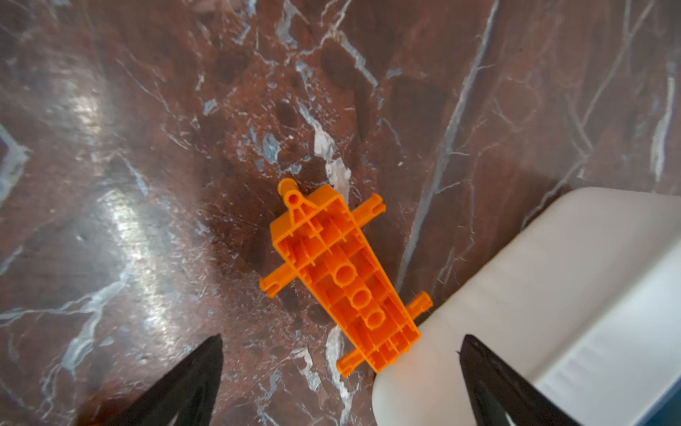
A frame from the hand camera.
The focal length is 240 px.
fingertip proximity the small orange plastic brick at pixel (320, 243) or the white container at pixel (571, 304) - The small orange plastic brick
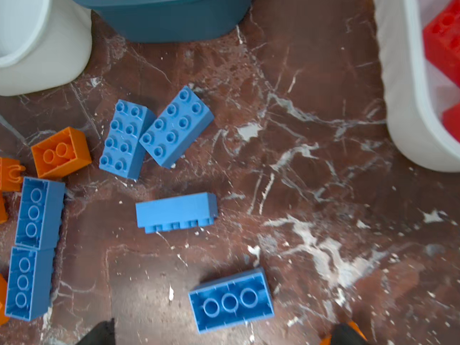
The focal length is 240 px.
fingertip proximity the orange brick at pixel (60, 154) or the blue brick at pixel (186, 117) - The blue brick
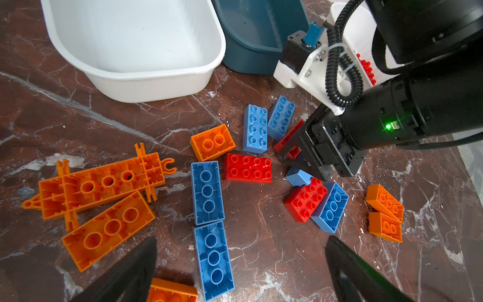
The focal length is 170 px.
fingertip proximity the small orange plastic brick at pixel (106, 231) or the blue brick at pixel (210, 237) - The blue brick
